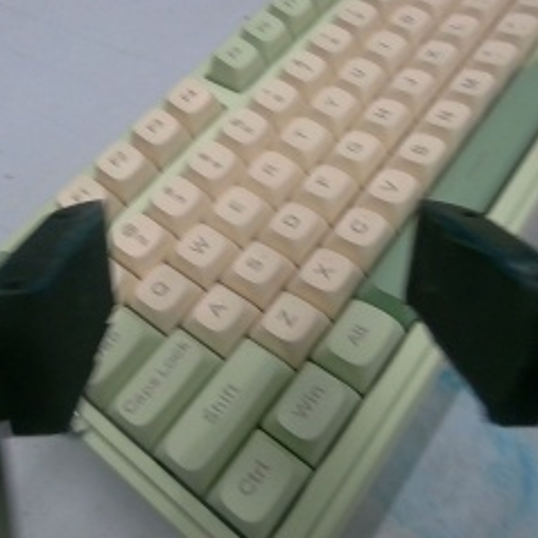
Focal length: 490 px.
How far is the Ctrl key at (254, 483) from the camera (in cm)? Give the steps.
Actual span ≈ 1.6 cm
Edges: (231, 466), (285, 507)
Span in pixels = √((285 − 231)² + (507 − 466)²) = 68 px
Depth = focal length × actual span ÷ span in pixels = 490 × 1.6 ÷ 68 = 11.5 cm
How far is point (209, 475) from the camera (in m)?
0.124
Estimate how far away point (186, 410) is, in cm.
13.5
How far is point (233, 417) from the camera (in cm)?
12.8
